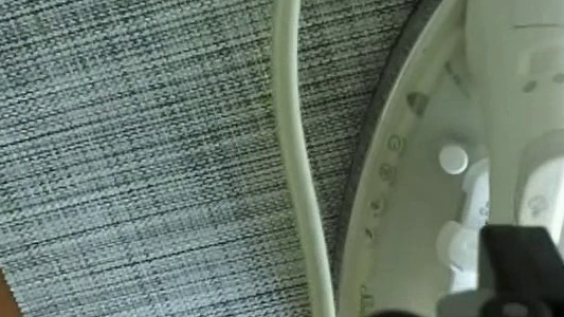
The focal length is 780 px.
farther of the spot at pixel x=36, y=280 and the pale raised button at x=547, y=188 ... The spot at pixel x=36, y=280
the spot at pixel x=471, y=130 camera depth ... 26.3 centimetres
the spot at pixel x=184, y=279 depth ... 36.1 centimetres
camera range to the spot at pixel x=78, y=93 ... 33.8 centimetres
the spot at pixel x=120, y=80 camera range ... 33.3 centimetres
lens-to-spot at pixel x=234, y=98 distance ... 32.9 centimetres
